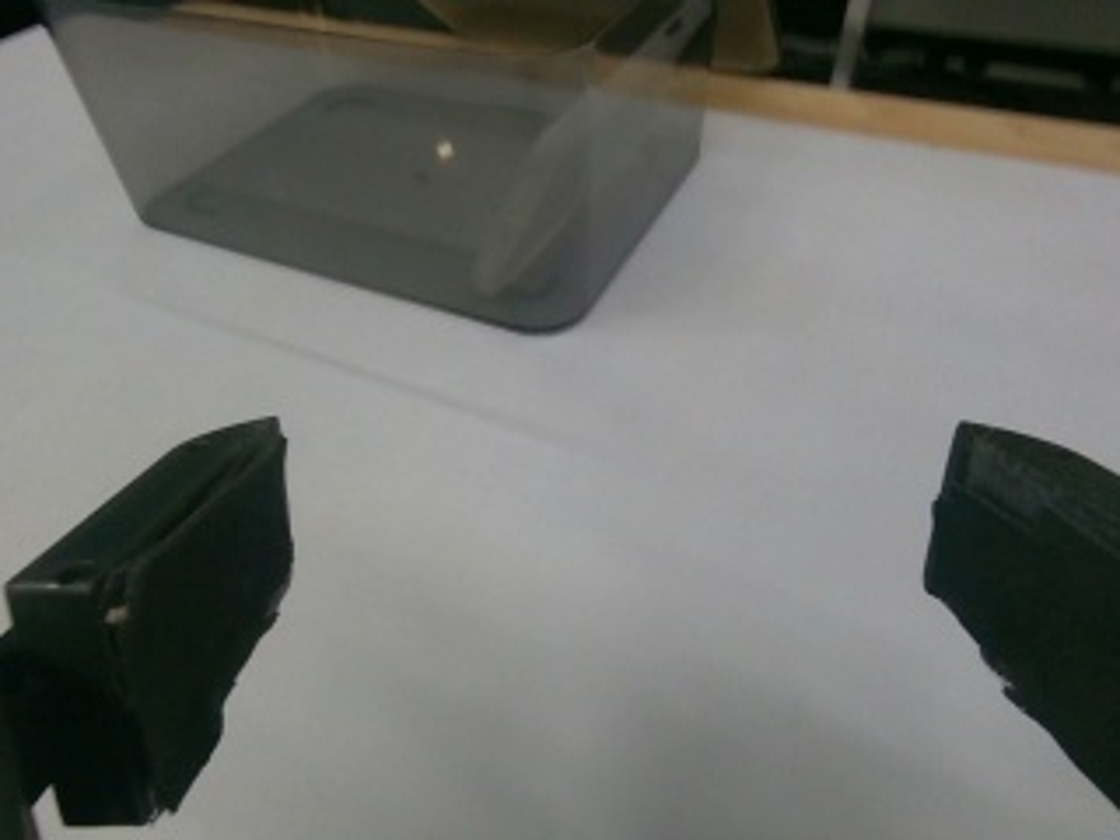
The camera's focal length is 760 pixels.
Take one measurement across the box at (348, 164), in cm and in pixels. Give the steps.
Real size: about 24.8 cm
Edges: (113, 164), (691, 164)
Size in pixels = 691 - 113 = 578 px
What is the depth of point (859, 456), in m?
0.228
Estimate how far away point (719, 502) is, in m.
0.219
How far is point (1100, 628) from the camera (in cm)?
6.8
